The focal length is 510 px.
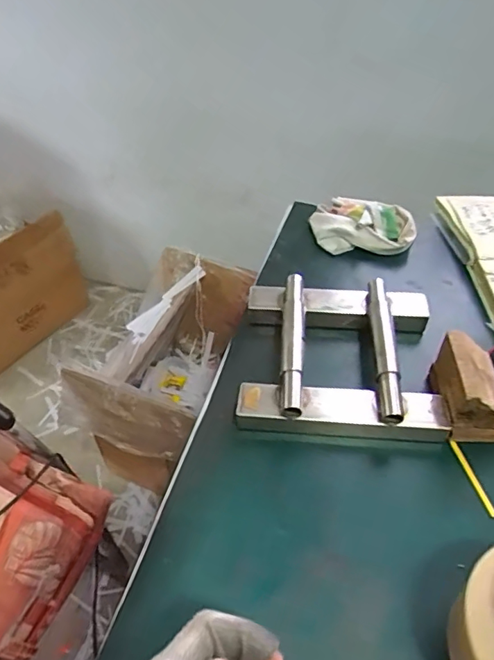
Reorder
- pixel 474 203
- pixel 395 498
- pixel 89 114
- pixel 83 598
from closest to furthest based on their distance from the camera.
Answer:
pixel 395 498
pixel 474 203
pixel 83 598
pixel 89 114

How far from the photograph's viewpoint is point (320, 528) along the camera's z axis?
43.1 centimetres

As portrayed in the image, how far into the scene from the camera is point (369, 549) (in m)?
0.420

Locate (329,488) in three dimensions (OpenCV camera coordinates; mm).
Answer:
(74, 141, 457)

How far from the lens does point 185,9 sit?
3.596 feet

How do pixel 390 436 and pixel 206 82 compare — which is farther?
pixel 206 82

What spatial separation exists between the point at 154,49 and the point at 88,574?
119.3cm

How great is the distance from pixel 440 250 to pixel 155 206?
1007 mm

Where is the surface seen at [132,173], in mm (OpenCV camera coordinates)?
(-328, -446, 1463)

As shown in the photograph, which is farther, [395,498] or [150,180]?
[150,180]

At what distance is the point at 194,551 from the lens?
42.2 centimetres

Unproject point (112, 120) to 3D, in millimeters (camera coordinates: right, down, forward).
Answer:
(-365, -569, 1395)

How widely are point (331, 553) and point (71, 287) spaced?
48.67 inches

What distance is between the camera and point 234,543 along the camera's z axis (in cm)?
42.4

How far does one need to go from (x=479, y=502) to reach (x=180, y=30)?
113.5 centimetres

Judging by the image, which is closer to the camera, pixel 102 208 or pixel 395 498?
pixel 395 498

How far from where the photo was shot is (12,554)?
1.983 feet

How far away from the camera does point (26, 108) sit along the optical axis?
136.6cm

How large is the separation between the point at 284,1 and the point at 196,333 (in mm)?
701

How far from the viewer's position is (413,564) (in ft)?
1.346

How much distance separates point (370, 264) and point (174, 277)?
0.575 metres

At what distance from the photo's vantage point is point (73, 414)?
931 mm

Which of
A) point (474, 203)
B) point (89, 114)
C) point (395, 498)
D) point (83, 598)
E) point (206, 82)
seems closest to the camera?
point (395, 498)
